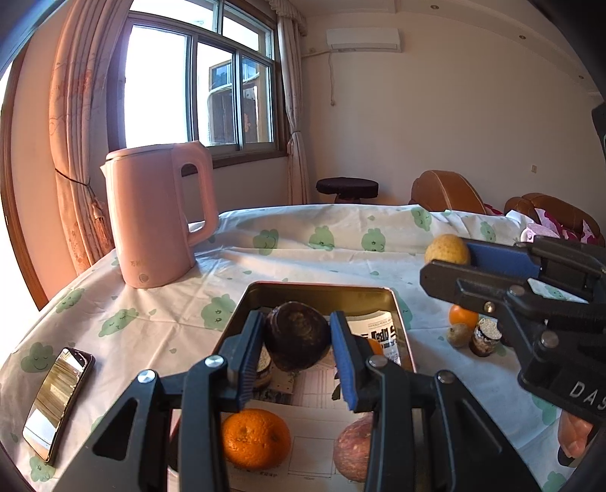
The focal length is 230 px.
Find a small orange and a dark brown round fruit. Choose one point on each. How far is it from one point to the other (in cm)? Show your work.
Small orange: pixel (255, 436), depth ≈ 10.5 cm
Dark brown round fruit: pixel (297, 333), depth ≈ 10.9 cm
Difference across the image ≈ 7.2 cm
Depth difference = 10.9 - 10.5 = 0.4 cm
Straight-line distance = √(difference across the image² + depth difference²) = √(7.2² + 0.4²) = 7.2 cm
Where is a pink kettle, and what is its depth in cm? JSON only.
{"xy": [154, 241], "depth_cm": 29.4}
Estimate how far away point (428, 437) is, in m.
0.05
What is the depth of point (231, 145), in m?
1.54
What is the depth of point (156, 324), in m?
0.24
